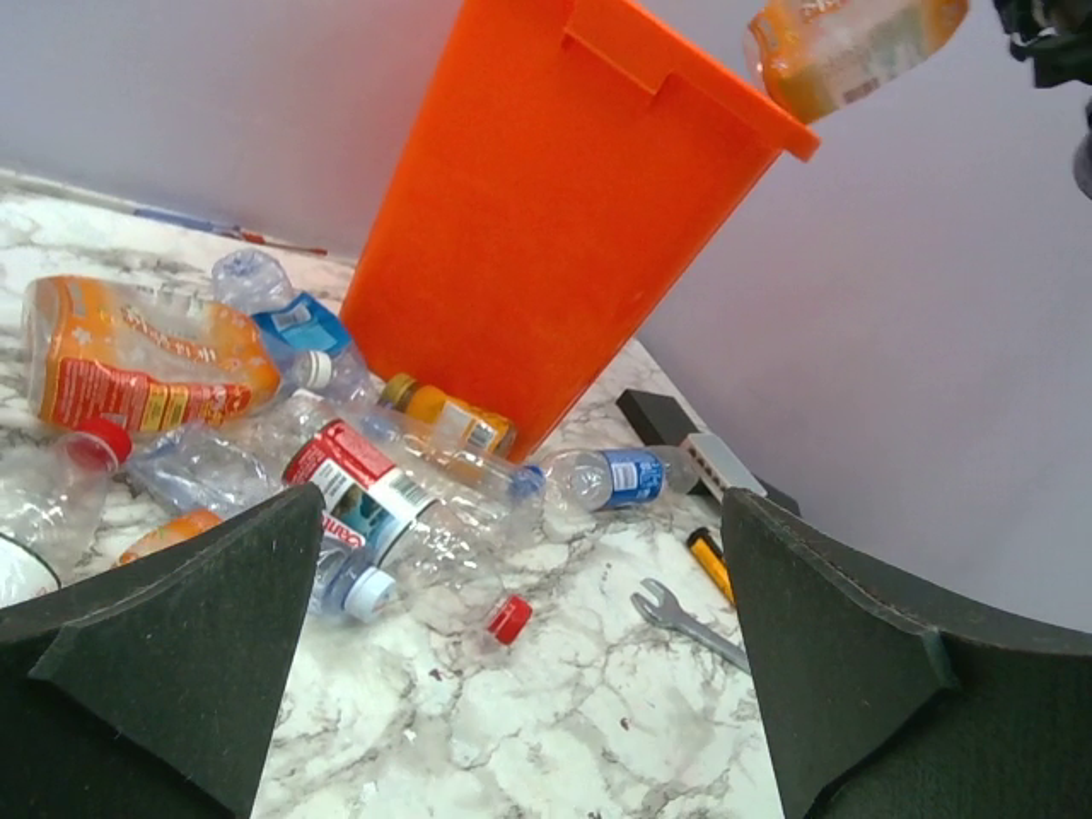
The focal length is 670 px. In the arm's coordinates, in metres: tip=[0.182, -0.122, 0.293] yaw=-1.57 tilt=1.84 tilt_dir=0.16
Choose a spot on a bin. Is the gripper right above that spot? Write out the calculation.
Bin: pixel (582, 149)
Spot straight below the gripper: below the picture
Offset right in the picture ≈ 0.028 m
Offset up in the picture ≈ 0.407 m
Picture right, in the arm's axes = (cos(yaw), sin(yaw)) = (cos(-1.57), sin(-1.57)) = (0.001, -1.000)
Picture up, in the arm's axes = (-sin(yaw), cos(yaw)) = (1.000, 0.001)
Move = offset right × picture right + offset up × picture up = 0.028 × (0.001, -1.000) + 0.407 × (1.000, 0.001) = (0.407, -0.028) m
Goal = tip + move = (0.182, -0.122) + (0.407, -0.028) = (0.589, -0.150) m
Distance to move = √(0.407² + (-0.028)²) = 0.408 m
Lined up (within 0.02 m)? 0.408 ≥ 0.02, so no
